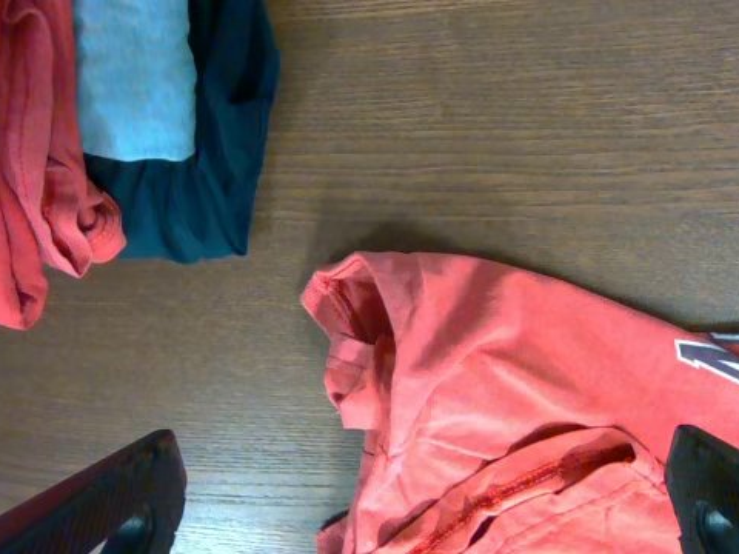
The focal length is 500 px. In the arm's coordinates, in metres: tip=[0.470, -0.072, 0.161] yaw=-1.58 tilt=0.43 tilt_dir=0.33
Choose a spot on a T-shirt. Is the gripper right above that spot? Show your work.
T-shirt: pixel (518, 390)
Where the gripper would land: (472, 332)
Error right in the image: about 0.022 m
Error up in the image: about -0.030 m
Image right, in the arm's axes = (cos(yaw), sin(yaw)) = (cos(-1.58), sin(-1.58)) = (-0.009, -1.000)
Image up, in the arm's axes = (-sin(yaw), cos(yaw)) = (1.000, -0.009)
Move = error right * image right + error up * image up = 0.022 * (-0.009, -1.000) + (-0.030) * (1.000, -0.009) = (-0.030, -0.022) m
Goal = tip + move = (0.470, -0.072) + (-0.030, -0.022) = (0.440, -0.094) m
Length of the move = sqrt((-0.030)^2 + (-0.022)^2) = 0.037 m
Lined up (within 0.02 m)? 0.037 >= 0.02, so no
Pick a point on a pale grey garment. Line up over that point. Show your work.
Pale grey garment: pixel (136, 66)
Where the gripper would land: (472, 332)
Error right in the image: about -0.134 m
Error up in the image: about 0.113 m
Image right, in the arm's axes = (cos(yaw), sin(yaw)) = (cos(-1.58), sin(-1.58)) = (-0.009, -1.000)
Image up, in the arm's axes = (-sin(yaw), cos(yaw)) = (1.000, -0.009)
Move = error right * image right + error up * image up = -0.134 * (-0.009, -1.000) + 0.113 * (1.000, -0.009) = (0.114, 0.133) m
Goal = tip + move = (0.470, -0.072) + (0.114, 0.133) = (0.584, 0.061) m
Length of the move = sqrt(0.114^2 + 0.133^2) = 0.175 m
Already lined up (within 0.02 m)? 0.175 >= 0.02, so no
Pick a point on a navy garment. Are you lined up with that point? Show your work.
Navy garment: pixel (183, 199)
Where the gripper would land: (472, 332)
Error right in the image: about -0.142 m
Error up in the image: about 0.064 m
Image right, in the arm's axes = (cos(yaw), sin(yaw)) = (cos(-1.58), sin(-1.58)) = (-0.009, -1.000)
Image up, in the arm's axes = (-sin(yaw), cos(yaw)) = (1.000, -0.009)
Move = error right * image right + error up * image up = -0.142 * (-0.009, -1.000) + 0.064 * (1.000, -0.009) = (0.065, 0.141) m
Goal = tip + move = (0.470, -0.072) + (0.065, 0.141) = (0.535, 0.069) m
Length of the move = sqrt(0.065^2 + 0.141^2) = 0.155 m
Lined up (within 0.02 m)? 0.155 >= 0.02, so no
